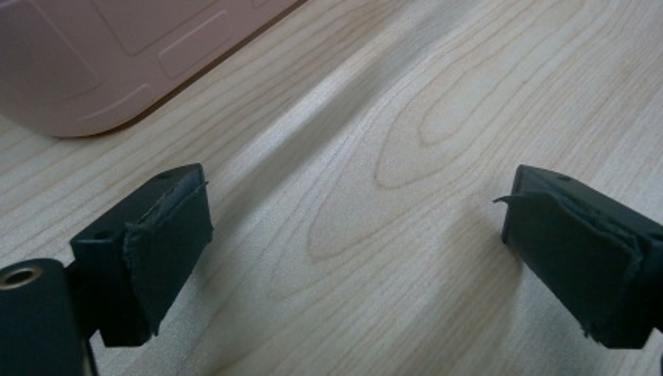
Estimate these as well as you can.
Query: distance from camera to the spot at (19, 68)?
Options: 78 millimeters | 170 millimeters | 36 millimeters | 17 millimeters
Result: 78 millimeters
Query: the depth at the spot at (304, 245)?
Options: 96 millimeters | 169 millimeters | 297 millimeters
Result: 96 millimeters
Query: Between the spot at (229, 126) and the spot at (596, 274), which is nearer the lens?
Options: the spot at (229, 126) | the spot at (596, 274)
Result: the spot at (596, 274)
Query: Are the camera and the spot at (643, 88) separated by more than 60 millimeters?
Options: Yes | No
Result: Yes
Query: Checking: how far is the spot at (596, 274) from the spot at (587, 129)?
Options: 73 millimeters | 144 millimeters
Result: 73 millimeters
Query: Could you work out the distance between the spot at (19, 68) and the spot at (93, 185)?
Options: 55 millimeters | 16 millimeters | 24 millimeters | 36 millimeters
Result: 36 millimeters
